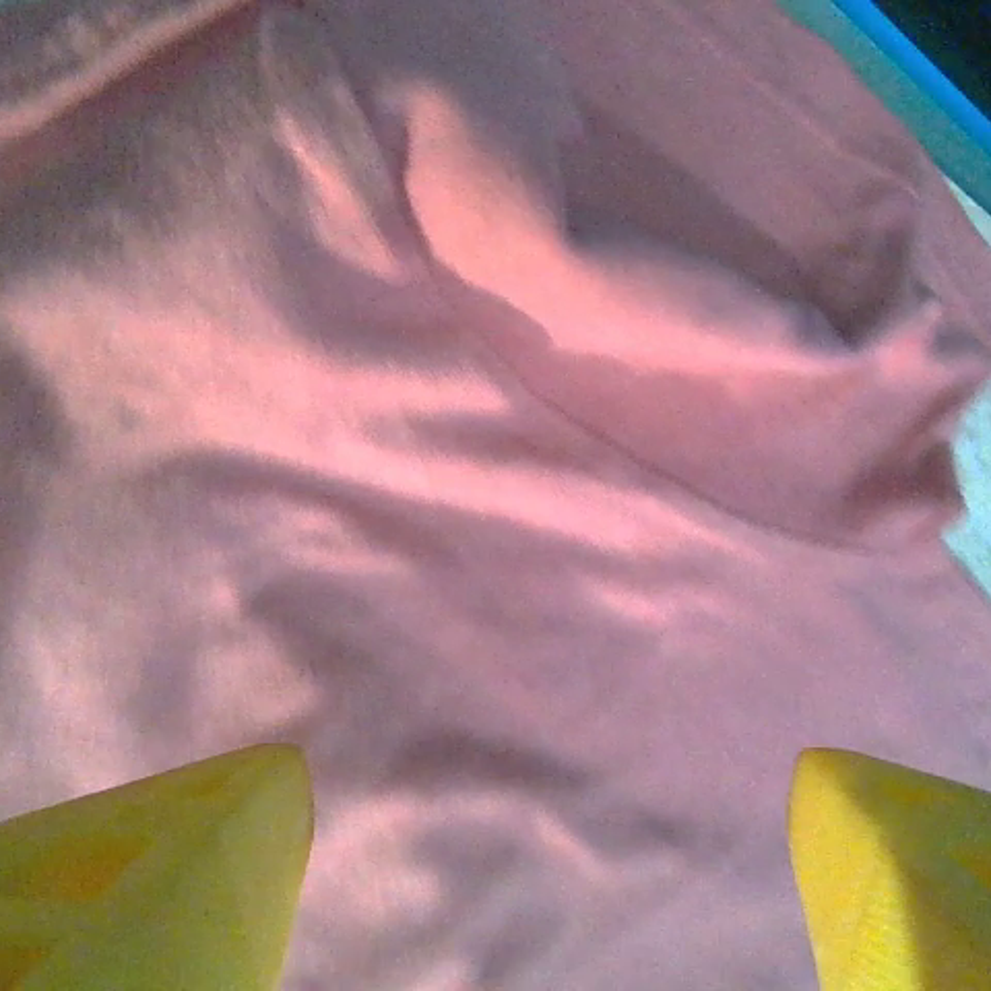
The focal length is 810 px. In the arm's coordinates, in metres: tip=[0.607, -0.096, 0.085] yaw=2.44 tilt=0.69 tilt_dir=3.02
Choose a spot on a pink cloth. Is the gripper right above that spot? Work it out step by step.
Pink cloth: at (442, 393)
Where the gripper would land: (344, 644)
Gap right in the image: about 0.020 m
Gap up in the image: about 0.046 m
Image right, in the arm's axes = (cos(yaw), sin(yaw)) = (cos(2.44), sin(2.44)) = (-0.764, 0.645)
Image up, in the arm's axes = (-sin(yaw), cos(yaw)) = (-0.645, -0.764)
Move = gap right * image right + gap up * image up = 0.020 * (-0.764, 0.645) + 0.046 * (-0.645, -0.764) = (-0.045, -0.022) m
New position = tip + move = (0.607, -0.096) + (-0.045, -0.022) = (0.562, -0.118) m
Distance to move = sqrt((-0.045)^2 + (-0.022)^2) = 0.050 m
Lined up (within 0.02 m)? 0.050 >= 0.02, so no
